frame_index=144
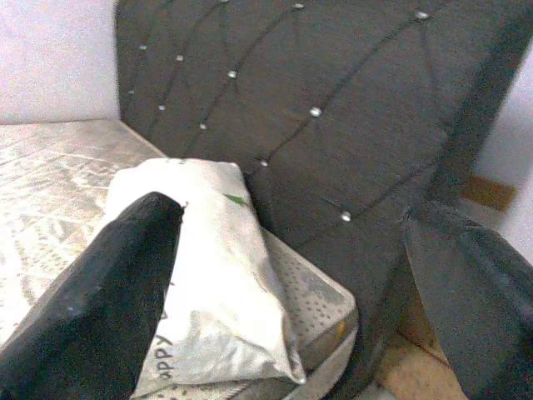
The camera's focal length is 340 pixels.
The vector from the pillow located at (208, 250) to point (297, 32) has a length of 46 centimeters.
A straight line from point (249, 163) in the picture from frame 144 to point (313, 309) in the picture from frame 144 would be 39 centimeters long.
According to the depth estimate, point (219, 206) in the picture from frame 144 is 61 centimeters from the camera.
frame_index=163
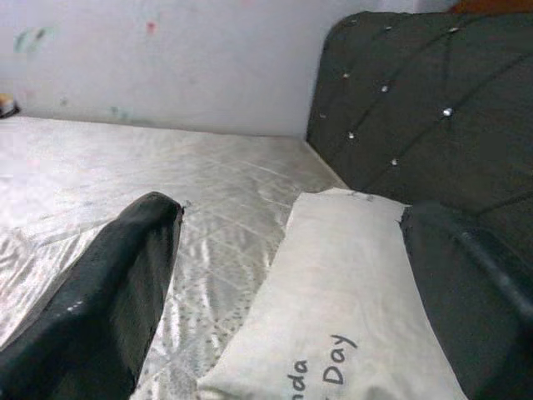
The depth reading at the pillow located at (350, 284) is 47 centimeters.
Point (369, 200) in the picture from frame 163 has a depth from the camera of 73 centimeters.
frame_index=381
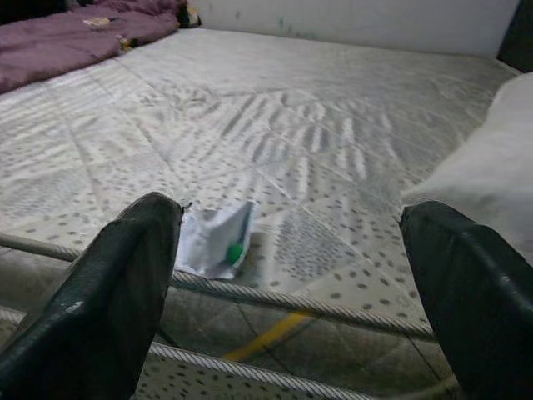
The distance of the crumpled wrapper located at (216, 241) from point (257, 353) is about 10 centimeters.
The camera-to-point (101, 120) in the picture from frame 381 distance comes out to 56 centimeters.
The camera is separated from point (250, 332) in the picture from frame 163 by 45 centimeters.
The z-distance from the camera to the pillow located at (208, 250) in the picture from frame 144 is 51 centimeters.
